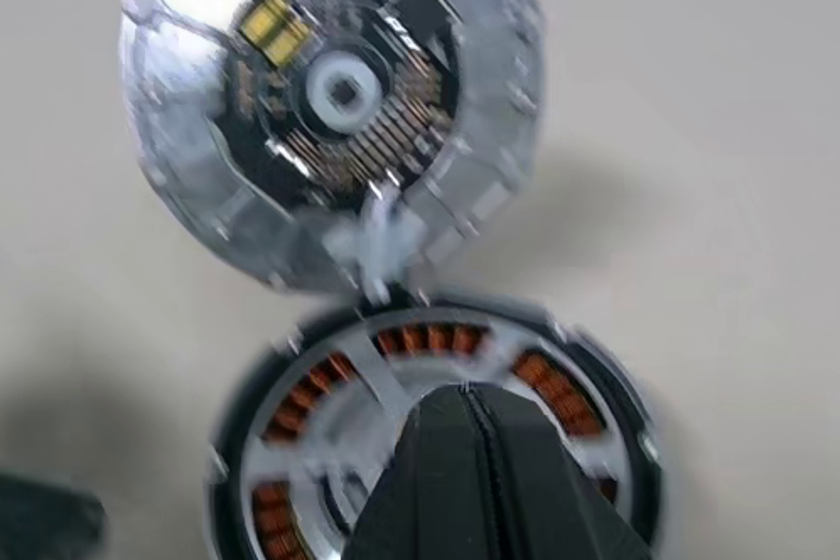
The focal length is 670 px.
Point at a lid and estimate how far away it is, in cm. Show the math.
Location: (333, 85)
Opposite edges: (130, 113), (537, 113)
Size in pixels = 537 - 130 = 407 px
True size: about 9.0 cm
Depth = focal length * true size / size in pixels = 670 * 9.0 / 407 = 14.8 cm
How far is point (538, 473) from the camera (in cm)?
7.0
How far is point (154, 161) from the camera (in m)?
0.143
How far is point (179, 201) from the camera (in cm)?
14.7
